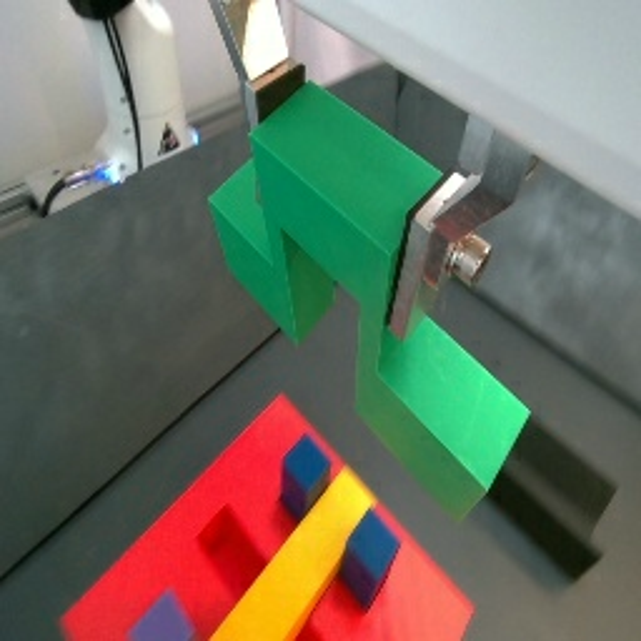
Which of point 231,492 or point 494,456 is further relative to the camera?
point 231,492

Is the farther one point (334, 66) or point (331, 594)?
point (334, 66)

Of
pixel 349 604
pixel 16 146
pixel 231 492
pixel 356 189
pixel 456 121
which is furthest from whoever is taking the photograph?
pixel 16 146

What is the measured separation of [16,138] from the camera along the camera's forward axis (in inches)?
28.69

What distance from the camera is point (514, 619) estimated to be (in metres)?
0.365

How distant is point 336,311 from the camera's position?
0.572 m

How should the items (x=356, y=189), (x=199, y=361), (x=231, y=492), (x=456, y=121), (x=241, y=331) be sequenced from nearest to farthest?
(x=356, y=189) < (x=231, y=492) < (x=199, y=361) < (x=241, y=331) < (x=456, y=121)

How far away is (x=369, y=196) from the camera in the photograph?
0.127m

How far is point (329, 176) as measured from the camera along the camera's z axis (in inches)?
5.18

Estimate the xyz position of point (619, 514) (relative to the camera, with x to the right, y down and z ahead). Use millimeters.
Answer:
(339, 159, 430)

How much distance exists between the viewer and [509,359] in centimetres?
54.4

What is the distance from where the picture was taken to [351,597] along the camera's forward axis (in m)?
0.316

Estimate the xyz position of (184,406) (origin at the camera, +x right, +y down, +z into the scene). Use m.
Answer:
(-0.149, 0.073, 0.454)

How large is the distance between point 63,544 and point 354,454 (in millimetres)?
300

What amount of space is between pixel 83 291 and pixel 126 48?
0.826 feet

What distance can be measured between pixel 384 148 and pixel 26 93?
844mm

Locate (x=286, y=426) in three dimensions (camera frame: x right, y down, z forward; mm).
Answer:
(-27, 79, 399)

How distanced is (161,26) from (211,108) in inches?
18.97

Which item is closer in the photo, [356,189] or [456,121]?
[356,189]

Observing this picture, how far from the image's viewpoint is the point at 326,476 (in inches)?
12.76

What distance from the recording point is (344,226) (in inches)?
4.97

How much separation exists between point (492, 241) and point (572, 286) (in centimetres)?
11.9

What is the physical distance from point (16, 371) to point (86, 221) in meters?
0.126
